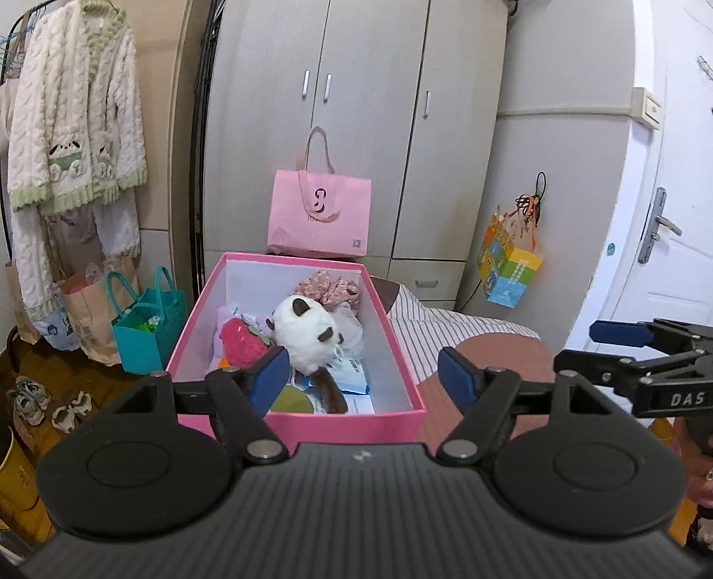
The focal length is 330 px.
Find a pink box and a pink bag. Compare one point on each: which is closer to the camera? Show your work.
Pink box: pixel (251, 282), depth ≈ 46.7 cm
Pink bag: pixel (317, 214), depth ≈ 102.6 cm
Comparison: 46.7 < 102.6
Answer: pink box
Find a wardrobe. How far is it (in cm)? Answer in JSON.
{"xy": [399, 81], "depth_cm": 100.6}
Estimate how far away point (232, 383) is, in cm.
8.9
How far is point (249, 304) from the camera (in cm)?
48.1
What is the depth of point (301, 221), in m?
1.016
